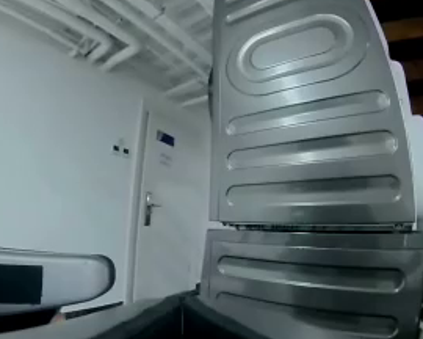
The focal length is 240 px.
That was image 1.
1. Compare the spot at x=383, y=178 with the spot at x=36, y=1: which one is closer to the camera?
The spot at x=383, y=178.
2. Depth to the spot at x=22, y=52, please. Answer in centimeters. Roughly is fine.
About 137cm.
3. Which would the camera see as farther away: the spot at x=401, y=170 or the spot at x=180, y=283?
The spot at x=180, y=283.
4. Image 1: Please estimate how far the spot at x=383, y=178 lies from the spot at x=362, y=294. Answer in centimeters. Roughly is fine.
About 23cm.
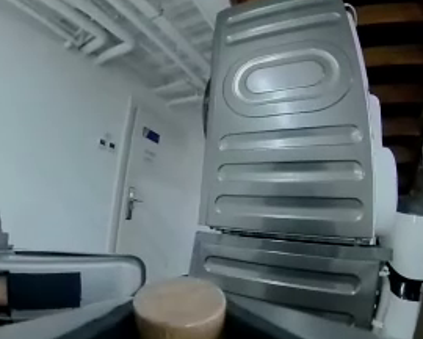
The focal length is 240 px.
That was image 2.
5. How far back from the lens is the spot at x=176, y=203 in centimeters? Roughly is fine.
About 287cm.
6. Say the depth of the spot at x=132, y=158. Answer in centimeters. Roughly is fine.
About 230cm.
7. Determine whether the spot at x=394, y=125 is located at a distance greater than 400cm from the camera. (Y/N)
N.
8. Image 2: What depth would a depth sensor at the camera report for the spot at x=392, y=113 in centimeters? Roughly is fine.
About 164cm.
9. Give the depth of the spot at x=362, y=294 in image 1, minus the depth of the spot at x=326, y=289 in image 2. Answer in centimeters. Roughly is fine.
-11cm.
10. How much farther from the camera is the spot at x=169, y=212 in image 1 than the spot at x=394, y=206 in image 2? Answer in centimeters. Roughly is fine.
194cm.
